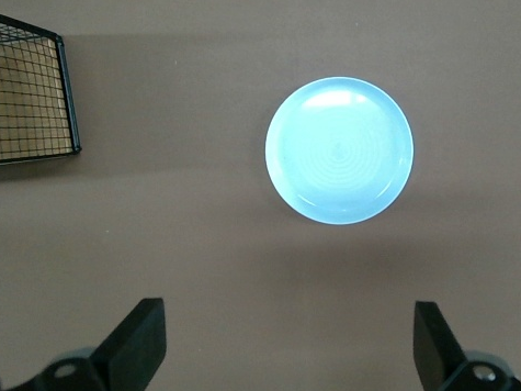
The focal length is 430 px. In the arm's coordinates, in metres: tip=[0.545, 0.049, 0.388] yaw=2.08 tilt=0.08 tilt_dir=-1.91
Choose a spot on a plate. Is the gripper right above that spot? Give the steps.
Plate: pixel (339, 147)
Where the gripper would land: (326, 186)
Offset right in the image ~ 0.017 m
Offset up in the image ~ 0.050 m
Image right, in the arm's axes = (cos(yaw), sin(yaw)) = (cos(2.08), sin(2.08)) = (-0.487, 0.873)
Image up, in the arm's axes = (-sin(yaw), cos(yaw)) = (-0.873, -0.487)
Move = offset right * image right + offset up * image up = 0.017 * (-0.487, 0.873) + 0.050 * (-0.873, -0.487) = (-0.052, -0.010) m
New position = tip + move = (0.545, 0.049) + (-0.052, -0.010) = (0.493, 0.039) m
Distance to move = sqrt((-0.052)**2 + (-0.010)**2) = 0.053 m
Lined up (within 0.02 m)? 0.053 >= 0.02, so no
